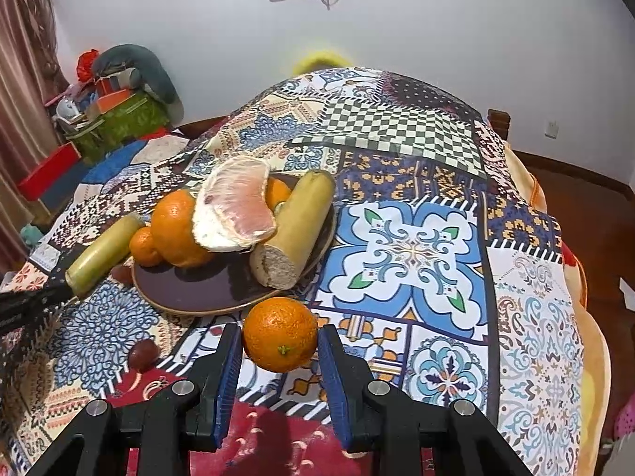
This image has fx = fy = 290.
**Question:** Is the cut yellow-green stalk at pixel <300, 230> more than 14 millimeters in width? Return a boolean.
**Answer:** True

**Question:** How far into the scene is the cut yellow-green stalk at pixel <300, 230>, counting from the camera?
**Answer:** 18.9 centimeters

